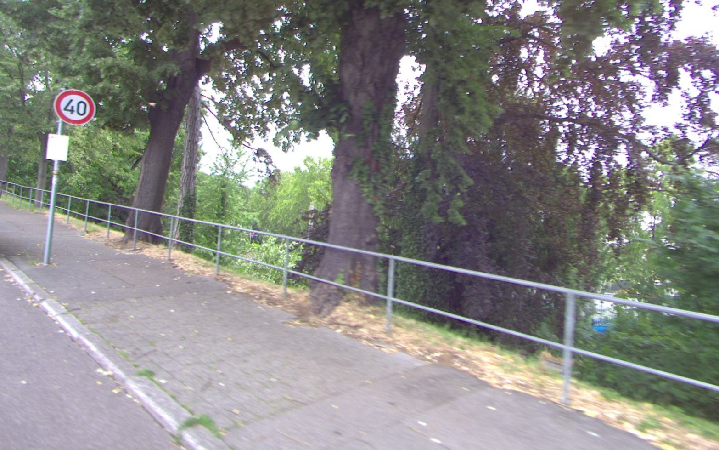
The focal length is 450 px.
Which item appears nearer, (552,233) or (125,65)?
(125,65)

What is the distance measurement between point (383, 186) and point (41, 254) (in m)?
7.35

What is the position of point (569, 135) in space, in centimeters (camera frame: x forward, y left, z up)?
(1067, -506, 207)

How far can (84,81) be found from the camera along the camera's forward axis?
1118cm

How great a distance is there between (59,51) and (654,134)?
579 inches

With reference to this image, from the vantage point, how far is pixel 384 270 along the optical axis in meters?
6.32

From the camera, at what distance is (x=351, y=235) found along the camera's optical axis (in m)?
5.97

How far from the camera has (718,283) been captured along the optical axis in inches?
174

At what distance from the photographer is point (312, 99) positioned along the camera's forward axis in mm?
6311

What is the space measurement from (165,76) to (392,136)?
8233 mm

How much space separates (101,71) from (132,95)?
895 mm

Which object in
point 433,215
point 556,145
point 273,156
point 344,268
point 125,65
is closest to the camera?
point 344,268

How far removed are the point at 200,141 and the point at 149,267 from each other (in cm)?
1393

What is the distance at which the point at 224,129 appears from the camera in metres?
20.1

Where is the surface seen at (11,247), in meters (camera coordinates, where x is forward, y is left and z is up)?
(9.93, 7.32, -0.45)

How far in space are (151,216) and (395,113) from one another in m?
8.18

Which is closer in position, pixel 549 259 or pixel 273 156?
pixel 549 259

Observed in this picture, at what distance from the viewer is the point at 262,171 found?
69.2ft

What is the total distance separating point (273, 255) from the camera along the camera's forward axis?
26.0m

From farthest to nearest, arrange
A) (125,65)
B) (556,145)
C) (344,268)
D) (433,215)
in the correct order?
(556,145) → (125,65) → (433,215) → (344,268)

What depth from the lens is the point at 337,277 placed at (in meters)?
5.95

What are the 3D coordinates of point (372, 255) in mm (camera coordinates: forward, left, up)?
(5347, -154, -343)

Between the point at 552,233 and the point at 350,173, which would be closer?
the point at 350,173
